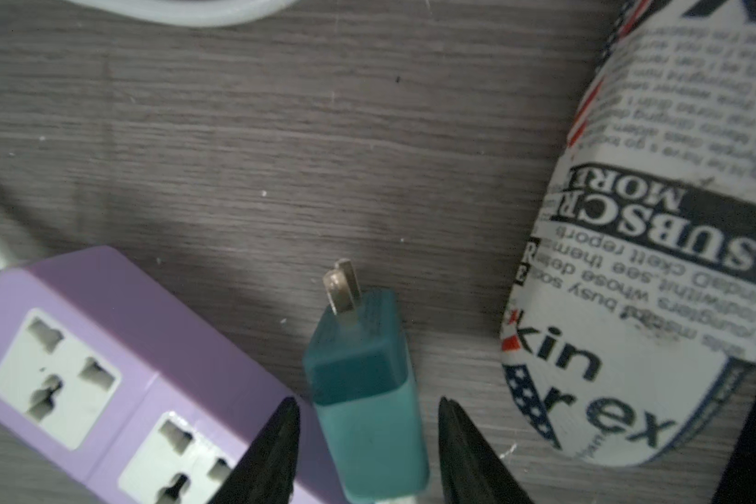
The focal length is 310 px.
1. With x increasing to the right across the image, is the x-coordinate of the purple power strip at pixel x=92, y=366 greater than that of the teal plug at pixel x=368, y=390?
no
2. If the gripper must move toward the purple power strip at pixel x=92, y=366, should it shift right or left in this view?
left
